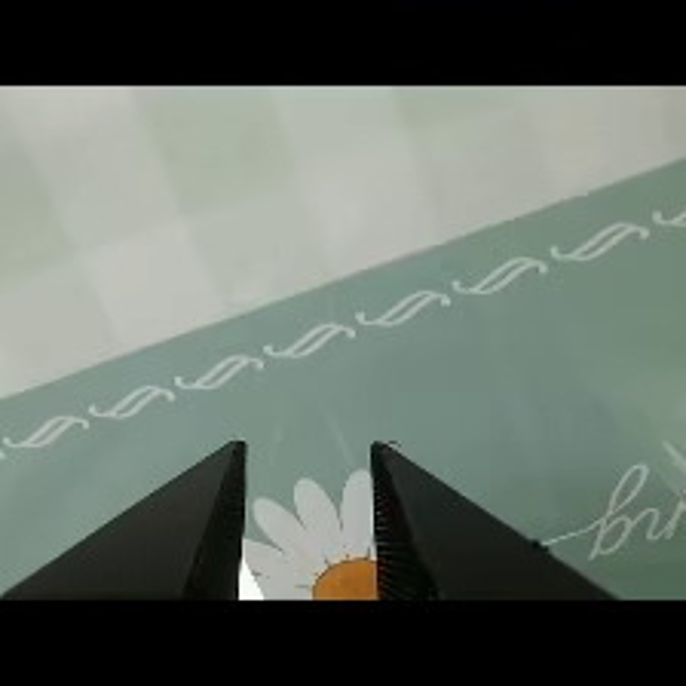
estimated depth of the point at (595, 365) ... 10.5 in
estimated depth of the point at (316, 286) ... 10.1 in
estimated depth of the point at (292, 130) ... 9.4 in
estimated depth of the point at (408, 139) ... 9.4 in
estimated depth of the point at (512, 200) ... 9.7 in
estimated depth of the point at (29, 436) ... 10.8 in
